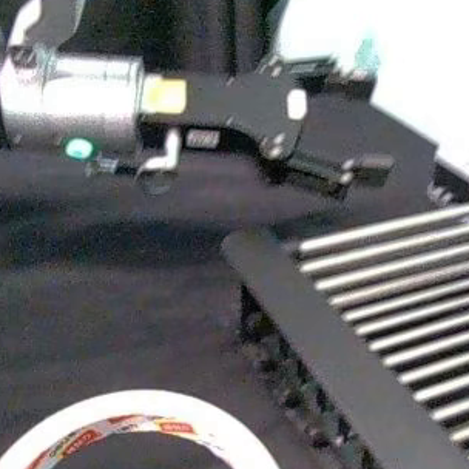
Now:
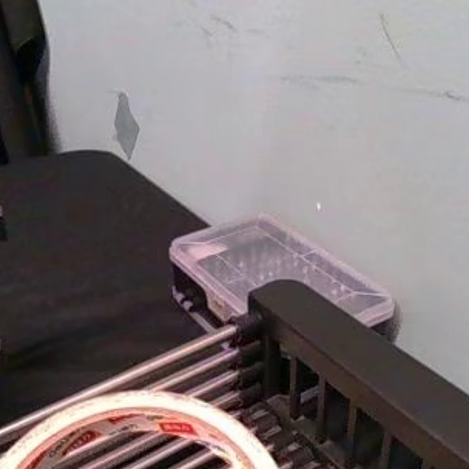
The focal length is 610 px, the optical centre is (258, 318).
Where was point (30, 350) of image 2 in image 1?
[315, 217]
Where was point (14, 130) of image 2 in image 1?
[245, 64]
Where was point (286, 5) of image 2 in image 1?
out of view
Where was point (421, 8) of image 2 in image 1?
out of view
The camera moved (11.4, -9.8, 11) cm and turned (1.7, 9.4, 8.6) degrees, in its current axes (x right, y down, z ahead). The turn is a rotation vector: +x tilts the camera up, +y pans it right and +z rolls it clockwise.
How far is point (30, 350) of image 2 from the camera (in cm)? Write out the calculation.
In image 1: (315, 217)
Lens distortion: small
With the camera's turn undone = (315, 217) rotated by (-1.7, -9.4, -8.6) degrees = (201, 236)
Parallax in x = 201 − 30 = 171 px
Pixels from centre = 201 − 258 = -57 px
Depth = (focal length × move right − pixels from centre × move ahead) / parallax = (610 × 11.4 − (-57) × 11) / 171 = (6954 − (-627)) / 171 = 7581 / 171 = 44.3 cm
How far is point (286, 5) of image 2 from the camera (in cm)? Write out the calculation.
In image 1: out of view, so can't triangulate
Depth ≈ 39.5 cm
